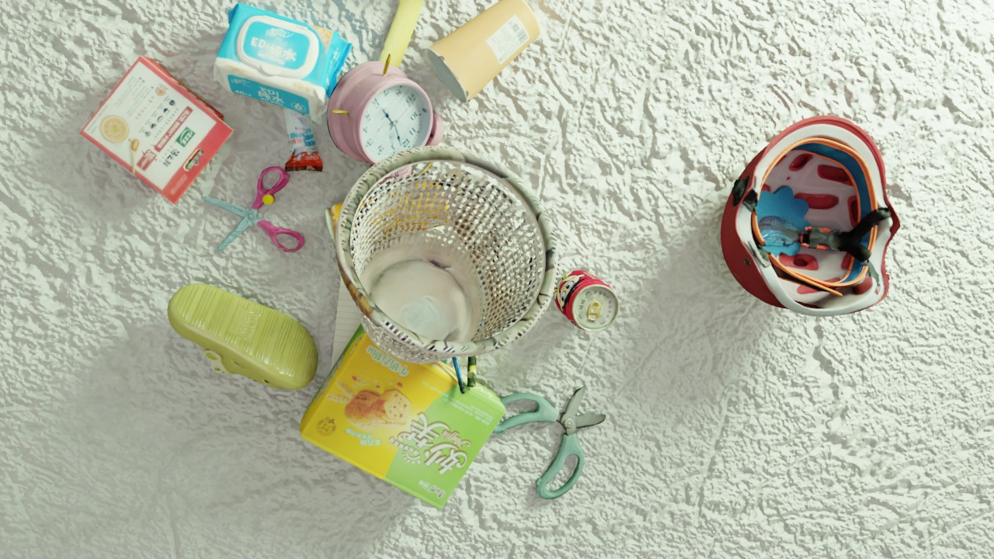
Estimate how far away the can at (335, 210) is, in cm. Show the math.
Endpoints: (331, 238), (405, 175)
Physical span: about 11.9 cm
Span in pixels = sqrt((405 - 331)^2 + (238 - 175)^2) = 97 px
Focal length: about 710 px
Distance from the camera = focal length * physical span / span in pixels = 710 * 11.9 / 97 = 87.1 cm
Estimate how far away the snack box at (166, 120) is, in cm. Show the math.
Endpoints: (109, 93), (204, 168)
Physical span: about 14.0 cm
Span in pixels = sqrt((204 - 109)^2 + (168 - 93)^2) = 121 px
Distance from the camera = focal length * physical span / span in pixels = 710 * 14.0 / 121 = 82.1 cm
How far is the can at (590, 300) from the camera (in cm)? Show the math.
Endpoints: (558, 283), (615, 319)
Physical span: about 8.5 cm
Span in pixels = sqrt((615 - 558)^2 + (319 - 283)^2) = 67 px
Distance from the camera = focal length * physical span / span in pixels = 710 * 8.5 / 67 = 90.1 cm
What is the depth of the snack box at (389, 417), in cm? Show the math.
Endpoints: (325, 379), (476, 456)
Physical span: about 21.4 cm
Span in pixels = sqrt((476 - 325)^2 + (456 - 379)^2) = 169 px
Distance from the camera = focal length * physical span / span in pixels = 710 * 21.4 / 169 = 89.9 cm
